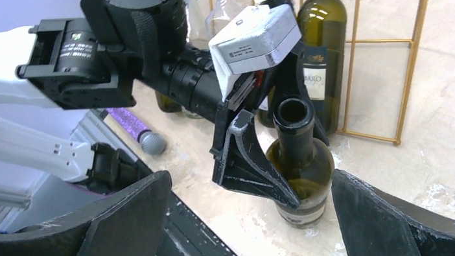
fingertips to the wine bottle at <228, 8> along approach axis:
40.8 cm
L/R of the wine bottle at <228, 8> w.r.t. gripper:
Left
